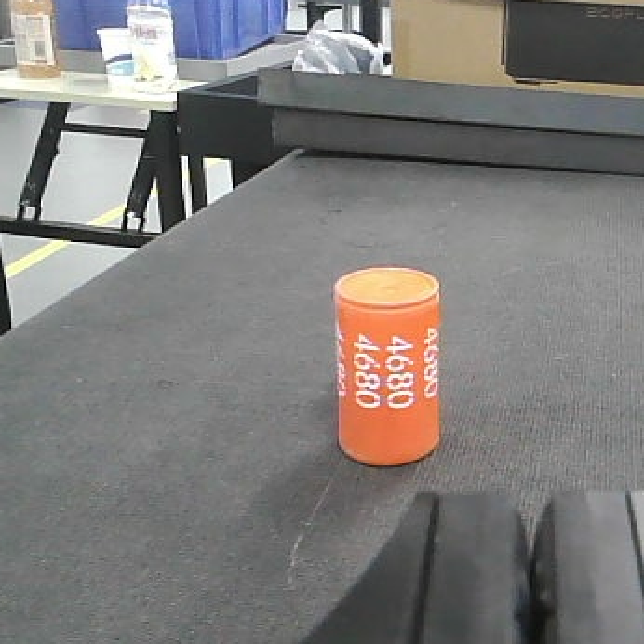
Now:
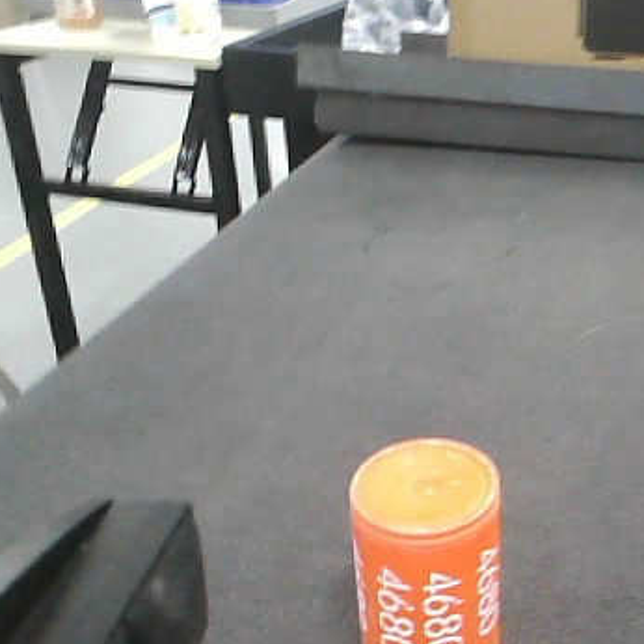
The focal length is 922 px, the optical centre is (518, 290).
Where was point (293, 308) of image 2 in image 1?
[264, 255]
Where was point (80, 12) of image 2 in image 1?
[41, 60]
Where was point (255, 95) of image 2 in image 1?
[206, 138]
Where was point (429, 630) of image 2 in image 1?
[390, 383]
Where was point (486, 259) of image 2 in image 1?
[425, 227]
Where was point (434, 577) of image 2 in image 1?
[395, 340]
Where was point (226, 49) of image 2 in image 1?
[180, 93]
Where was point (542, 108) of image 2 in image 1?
[471, 123]
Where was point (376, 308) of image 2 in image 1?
[334, 255]
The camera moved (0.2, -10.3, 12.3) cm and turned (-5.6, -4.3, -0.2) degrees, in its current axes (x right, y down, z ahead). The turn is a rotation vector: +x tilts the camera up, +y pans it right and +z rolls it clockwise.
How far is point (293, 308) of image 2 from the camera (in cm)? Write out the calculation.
In image 1: (264, 255)
Lens distortion: small
With the camera's turn undone = (264, 255) rotated by (5.6, 4.3, 0.2) degrees = (336, 165)
Disparity in y = 165 - 308 = -143 px
Pixels from centre = 165 - 290 = -125 px
Depth = (focal length × move down - pixels from centre × move ahead) / disparity = (922 × (-10.3) - (-125) × 12.3) / (-143) = (-9496.6 - (-1537.5)) / (-143) = -7959.1 / (-143) = 55.7 cm
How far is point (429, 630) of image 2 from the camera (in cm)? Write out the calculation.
In image 1: (390, 383)
Lens distortion: small
With the camera's turn undone = (390, 383) rotated by (5.6, 4.3, 0.2) degrees = (460, 292)
Disparity in y = 292 - 630 = -338 px
Pixels from centre = 292 - 290 = 2 px
Depth = (focal length × move down - pixels from centre × move ahead) / disparity = (922 × (-10.3) - 2 × 12.3) / (-338) = (-9496.6 - 24.6) / (-338) = -9521.2 / (-338) = 28.2 cm
